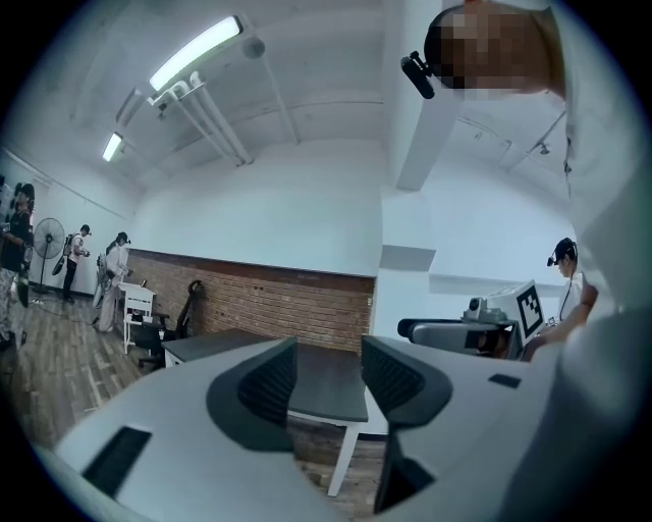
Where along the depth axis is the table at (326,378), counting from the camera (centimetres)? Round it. approximately 73 centimetres
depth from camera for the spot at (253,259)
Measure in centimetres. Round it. approximately 141 centimetres
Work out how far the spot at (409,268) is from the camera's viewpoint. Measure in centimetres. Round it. approximately 110 centimetres
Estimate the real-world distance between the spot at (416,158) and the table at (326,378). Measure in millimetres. approximately 1471 millimetres
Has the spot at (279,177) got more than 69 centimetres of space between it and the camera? yep
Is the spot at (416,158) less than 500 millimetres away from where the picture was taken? nope
